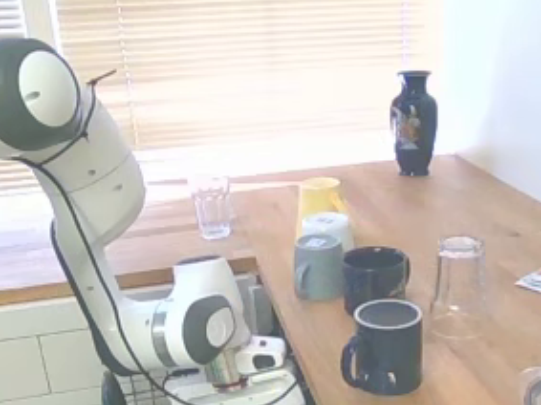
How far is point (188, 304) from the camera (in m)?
0.960
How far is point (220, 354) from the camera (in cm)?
97.1
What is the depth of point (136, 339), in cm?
96.2
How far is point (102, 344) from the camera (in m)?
0.969
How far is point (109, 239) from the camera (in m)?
0.852
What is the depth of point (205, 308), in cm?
95.5
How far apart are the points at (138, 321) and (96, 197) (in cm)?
21.5
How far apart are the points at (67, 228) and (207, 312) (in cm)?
20.0
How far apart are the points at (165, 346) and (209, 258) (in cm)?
14.5
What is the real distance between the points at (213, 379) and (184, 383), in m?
0.057
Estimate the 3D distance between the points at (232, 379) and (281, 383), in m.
0.072
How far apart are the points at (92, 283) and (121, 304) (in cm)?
7.2
